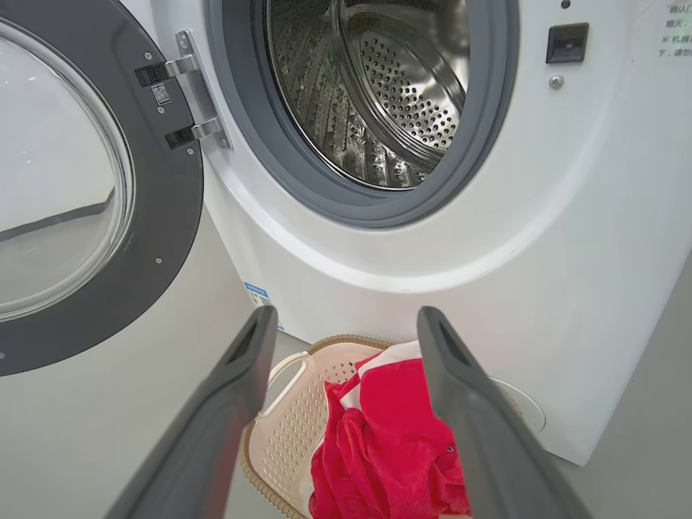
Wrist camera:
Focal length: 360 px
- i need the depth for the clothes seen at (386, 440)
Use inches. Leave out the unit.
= 15.7
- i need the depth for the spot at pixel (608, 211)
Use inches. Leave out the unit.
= 10.1
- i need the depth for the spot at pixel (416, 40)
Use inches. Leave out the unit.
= 23.9
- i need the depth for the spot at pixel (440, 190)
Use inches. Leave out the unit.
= 13.7
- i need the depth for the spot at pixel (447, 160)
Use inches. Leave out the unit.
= 12.7
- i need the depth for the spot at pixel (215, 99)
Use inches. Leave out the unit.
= 18.3
